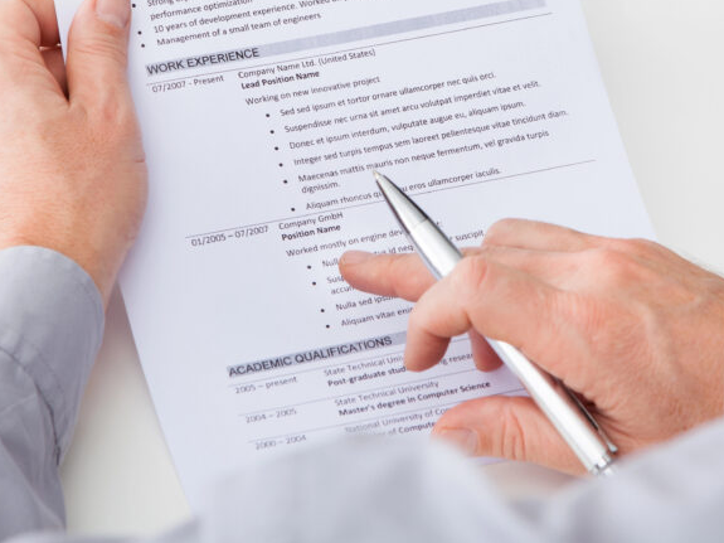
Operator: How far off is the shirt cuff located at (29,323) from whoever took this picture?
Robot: About 23.7 inches from the camera.
